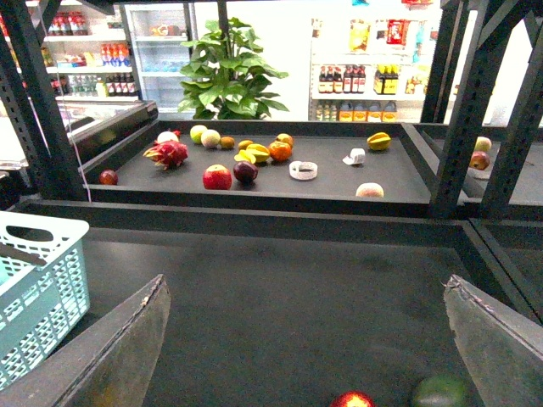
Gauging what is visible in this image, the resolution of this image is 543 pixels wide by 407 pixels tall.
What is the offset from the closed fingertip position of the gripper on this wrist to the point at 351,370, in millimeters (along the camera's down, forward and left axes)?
(251, 465, -126)

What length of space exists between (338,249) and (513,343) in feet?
2.55

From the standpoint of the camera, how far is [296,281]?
0.75m

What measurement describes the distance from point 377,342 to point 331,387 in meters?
0.13

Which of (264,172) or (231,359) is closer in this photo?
(231,359)

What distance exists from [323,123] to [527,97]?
919 millimetres

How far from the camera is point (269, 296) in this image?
711 millimetres

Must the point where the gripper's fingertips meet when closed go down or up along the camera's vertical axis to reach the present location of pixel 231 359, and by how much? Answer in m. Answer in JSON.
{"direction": "down", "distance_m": 0.243}

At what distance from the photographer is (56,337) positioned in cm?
58.3

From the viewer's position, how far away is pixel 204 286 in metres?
0.74

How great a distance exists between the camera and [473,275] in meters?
0.74

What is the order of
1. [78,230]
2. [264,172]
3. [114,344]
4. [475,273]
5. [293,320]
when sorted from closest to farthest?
[114,344] < [78,230] < [293,320] < [475,273] < [264,172]

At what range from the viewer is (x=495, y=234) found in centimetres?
81.4

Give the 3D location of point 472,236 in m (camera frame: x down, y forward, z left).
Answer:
(0.066, 0.772, -0.460)

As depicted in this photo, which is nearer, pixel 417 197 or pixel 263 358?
pixel 263 358

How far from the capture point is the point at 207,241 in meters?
0.88

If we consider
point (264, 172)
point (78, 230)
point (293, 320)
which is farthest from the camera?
point (264, 172)

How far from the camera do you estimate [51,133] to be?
878mm

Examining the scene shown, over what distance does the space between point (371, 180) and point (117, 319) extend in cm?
115.4

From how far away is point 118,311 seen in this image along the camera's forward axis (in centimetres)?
7.7

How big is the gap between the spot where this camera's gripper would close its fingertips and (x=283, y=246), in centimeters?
75.7

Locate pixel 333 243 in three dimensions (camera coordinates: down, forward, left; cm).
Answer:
(9.2, 86.0, -15.7)

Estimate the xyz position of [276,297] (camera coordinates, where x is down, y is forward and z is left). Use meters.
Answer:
(0.188, 0.709, -0.009)

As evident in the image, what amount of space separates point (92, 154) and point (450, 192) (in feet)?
3.74

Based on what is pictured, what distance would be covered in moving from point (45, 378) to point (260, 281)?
703 millimetres

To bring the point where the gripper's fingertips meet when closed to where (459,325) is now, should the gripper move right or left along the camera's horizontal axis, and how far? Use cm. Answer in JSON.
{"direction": "right", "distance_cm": 4.4}

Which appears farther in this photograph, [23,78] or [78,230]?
[23,78]
